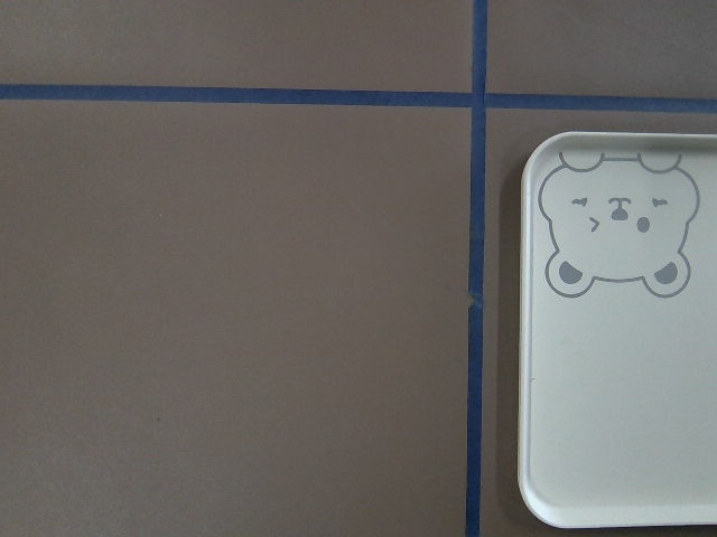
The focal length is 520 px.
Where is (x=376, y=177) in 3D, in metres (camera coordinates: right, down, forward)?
(0.012, -0.064, 0.352)

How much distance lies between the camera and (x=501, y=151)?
0.355m

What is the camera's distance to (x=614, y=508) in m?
0.357

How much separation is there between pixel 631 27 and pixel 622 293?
18.3 cm

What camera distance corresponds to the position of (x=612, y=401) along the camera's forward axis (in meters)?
0.358

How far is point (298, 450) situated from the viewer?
1.161ft

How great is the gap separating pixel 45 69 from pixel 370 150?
0.728 feet

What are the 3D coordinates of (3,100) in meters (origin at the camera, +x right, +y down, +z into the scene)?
(-0.235, -0.114, 0.343)

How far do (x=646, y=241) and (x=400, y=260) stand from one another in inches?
6.69

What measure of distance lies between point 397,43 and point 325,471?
295 mm

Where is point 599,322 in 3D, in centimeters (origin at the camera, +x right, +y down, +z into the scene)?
(16.5, 3.5, 35.7)

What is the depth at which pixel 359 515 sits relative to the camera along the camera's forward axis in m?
0.356

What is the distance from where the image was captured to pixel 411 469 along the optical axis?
1.169ft

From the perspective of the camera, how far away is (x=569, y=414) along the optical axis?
35.7 cm

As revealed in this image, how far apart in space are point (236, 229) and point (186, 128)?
0.075m

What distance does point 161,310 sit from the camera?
349 mm

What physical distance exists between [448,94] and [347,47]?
0.075 metres

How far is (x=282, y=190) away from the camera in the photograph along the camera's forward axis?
0.351 meters
